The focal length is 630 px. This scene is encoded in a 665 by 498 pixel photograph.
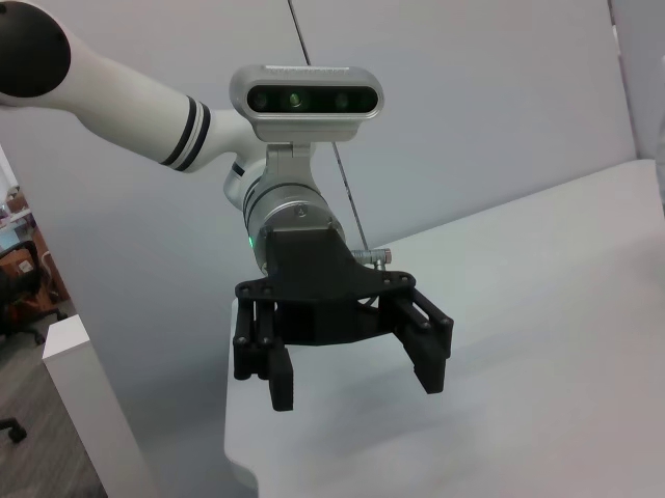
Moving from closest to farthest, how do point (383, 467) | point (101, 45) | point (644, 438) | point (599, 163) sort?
point (644, 438)
point (383, 467)
point (101, 45)
point (599, 163)

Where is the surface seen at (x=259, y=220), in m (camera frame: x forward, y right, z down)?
(0.414, -0.053, -0.020)

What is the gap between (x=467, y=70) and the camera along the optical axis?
828 millimetres

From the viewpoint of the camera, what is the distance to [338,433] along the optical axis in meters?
0.436

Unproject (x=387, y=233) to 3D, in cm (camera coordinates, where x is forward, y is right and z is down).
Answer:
(87.3, 6.6, -2.3)

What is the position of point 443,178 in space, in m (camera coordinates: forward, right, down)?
(0.862, 0.142, -0.098)

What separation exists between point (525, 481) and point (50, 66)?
379mm

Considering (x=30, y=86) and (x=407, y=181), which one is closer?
(x=30, y=86)

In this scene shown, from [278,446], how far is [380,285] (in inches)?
6.83

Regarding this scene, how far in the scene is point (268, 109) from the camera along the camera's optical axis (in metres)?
0.384

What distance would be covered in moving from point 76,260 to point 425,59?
522 millimetres

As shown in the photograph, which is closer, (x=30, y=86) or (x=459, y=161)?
(x=30, y=86)

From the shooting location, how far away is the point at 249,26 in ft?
2.571

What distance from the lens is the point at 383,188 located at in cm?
85.6

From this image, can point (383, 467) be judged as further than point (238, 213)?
No

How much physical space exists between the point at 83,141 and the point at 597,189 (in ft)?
2.124

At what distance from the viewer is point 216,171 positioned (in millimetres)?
820

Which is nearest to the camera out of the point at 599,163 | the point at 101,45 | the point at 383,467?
the point at 383,467

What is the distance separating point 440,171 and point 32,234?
4722 mm

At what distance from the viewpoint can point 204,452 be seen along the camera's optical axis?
91.8cm

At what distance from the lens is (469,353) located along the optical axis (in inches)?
19.31

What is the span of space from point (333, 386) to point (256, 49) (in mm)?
472

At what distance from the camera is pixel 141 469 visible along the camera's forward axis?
5.518 ft
